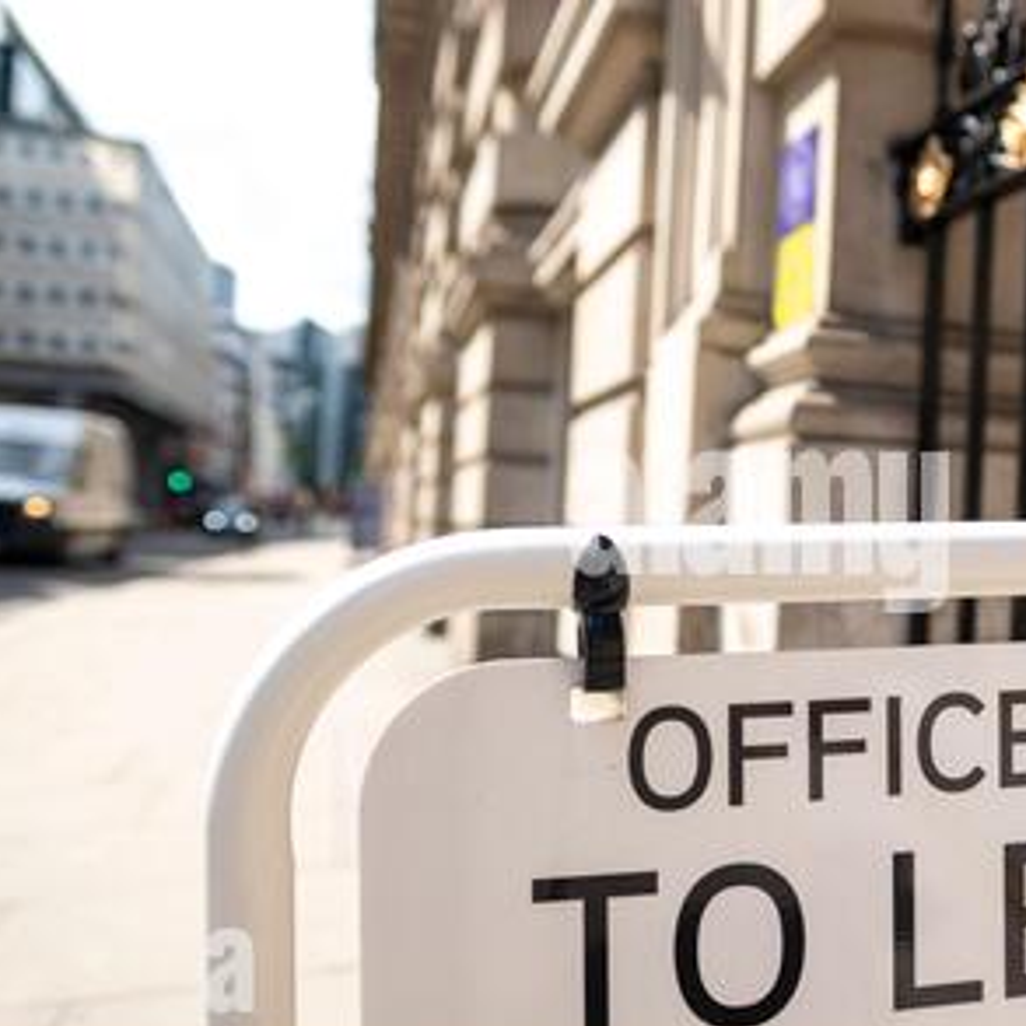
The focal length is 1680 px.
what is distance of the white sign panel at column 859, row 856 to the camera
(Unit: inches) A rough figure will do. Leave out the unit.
35

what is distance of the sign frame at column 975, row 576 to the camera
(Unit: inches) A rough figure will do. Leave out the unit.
34

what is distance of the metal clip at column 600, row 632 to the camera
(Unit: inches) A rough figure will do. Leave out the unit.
33

